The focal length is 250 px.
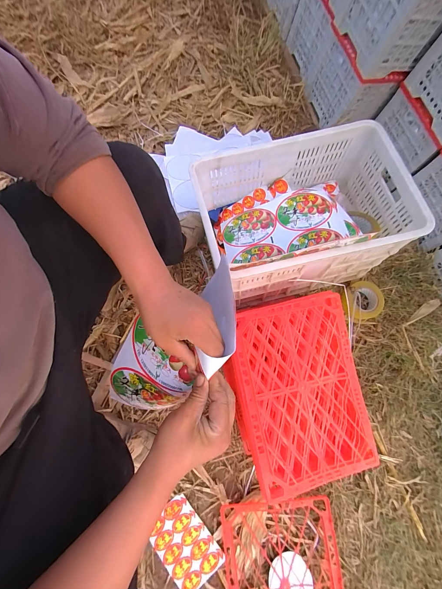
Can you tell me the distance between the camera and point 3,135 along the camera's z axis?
0.780ft

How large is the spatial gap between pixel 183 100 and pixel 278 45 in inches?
17.68

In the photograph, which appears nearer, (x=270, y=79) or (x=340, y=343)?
(x=340, y=343)

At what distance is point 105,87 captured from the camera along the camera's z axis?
3.315ft

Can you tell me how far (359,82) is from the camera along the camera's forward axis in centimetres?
82.1

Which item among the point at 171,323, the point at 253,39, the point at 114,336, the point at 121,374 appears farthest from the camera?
the point at 253,39

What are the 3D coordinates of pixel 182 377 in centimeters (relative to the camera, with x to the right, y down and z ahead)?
(-5.4, 12.0, 35.3)

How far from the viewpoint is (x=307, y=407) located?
1.905ft

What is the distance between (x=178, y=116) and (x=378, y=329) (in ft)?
3.480

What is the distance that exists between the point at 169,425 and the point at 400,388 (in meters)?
0.750

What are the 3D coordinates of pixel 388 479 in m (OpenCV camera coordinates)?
(0.469, 0.517, 0.654)

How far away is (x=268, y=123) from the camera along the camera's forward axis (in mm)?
985

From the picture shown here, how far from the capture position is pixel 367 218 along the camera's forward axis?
2.395 ft

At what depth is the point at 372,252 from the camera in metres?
0.635

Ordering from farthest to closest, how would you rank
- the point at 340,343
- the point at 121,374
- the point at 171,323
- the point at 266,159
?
the point at 266,159 > the point at 340,343 > the point at 121,374 > the point at 171,323

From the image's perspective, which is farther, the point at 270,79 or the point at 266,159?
the point at 270,79

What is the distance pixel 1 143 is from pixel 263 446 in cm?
64.4

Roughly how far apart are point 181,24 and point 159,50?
144 millimetres

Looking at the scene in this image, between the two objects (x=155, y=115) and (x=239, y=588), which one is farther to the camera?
(x=155, y=115)

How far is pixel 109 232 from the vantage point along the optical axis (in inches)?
12.96

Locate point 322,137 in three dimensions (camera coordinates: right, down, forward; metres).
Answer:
(0.269, -0.414, 0.651)

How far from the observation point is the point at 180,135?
0.934 metres

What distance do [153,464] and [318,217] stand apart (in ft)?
2.280
